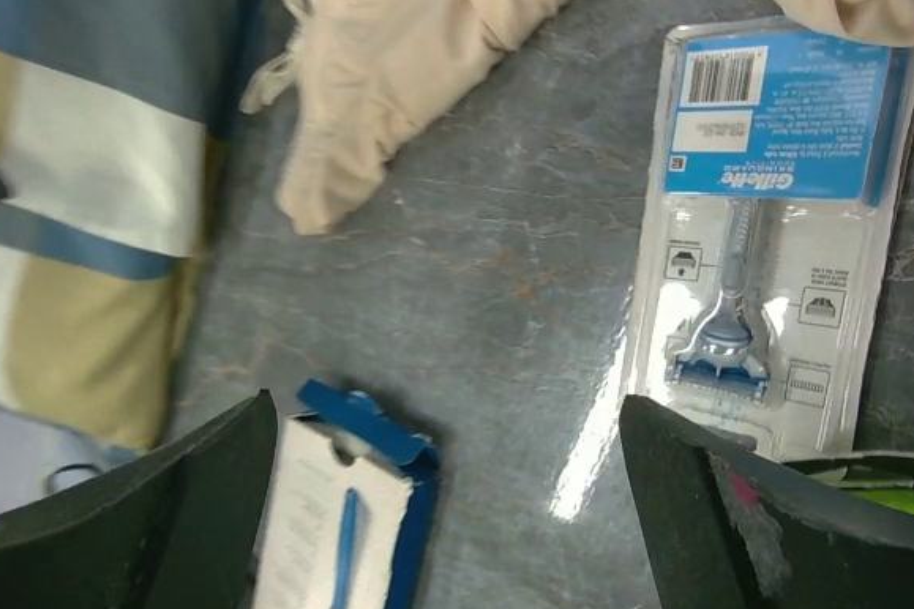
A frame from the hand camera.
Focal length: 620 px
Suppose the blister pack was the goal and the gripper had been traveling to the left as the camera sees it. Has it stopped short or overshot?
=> overshot
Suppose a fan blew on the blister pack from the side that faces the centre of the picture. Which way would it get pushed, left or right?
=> right
